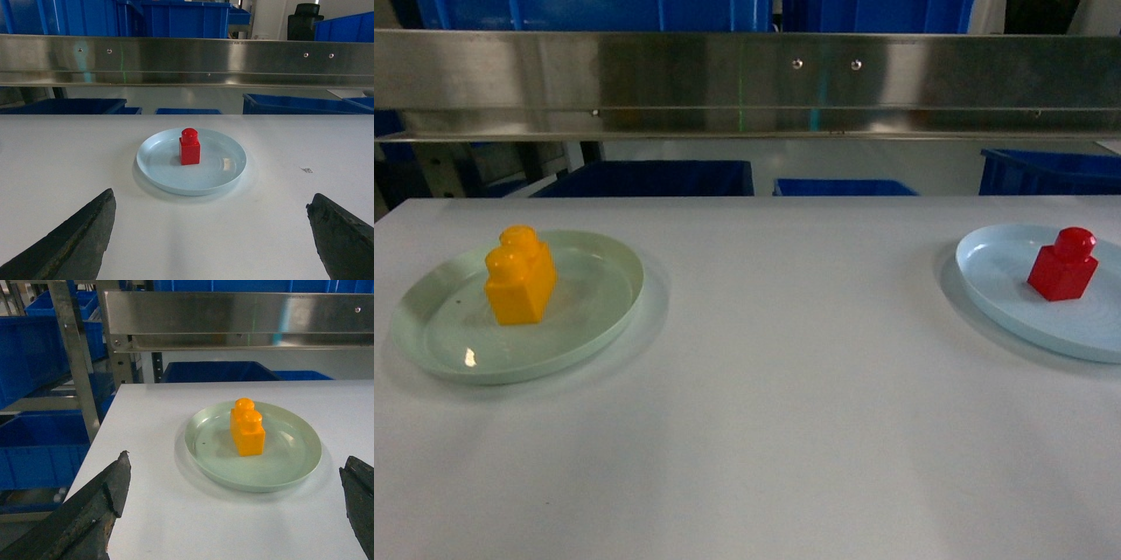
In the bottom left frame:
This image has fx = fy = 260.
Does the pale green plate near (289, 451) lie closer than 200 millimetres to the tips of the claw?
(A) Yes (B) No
B
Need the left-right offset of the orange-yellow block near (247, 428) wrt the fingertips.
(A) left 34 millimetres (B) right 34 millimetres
B
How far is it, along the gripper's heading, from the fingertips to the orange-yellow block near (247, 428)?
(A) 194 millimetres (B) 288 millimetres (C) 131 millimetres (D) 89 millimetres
A
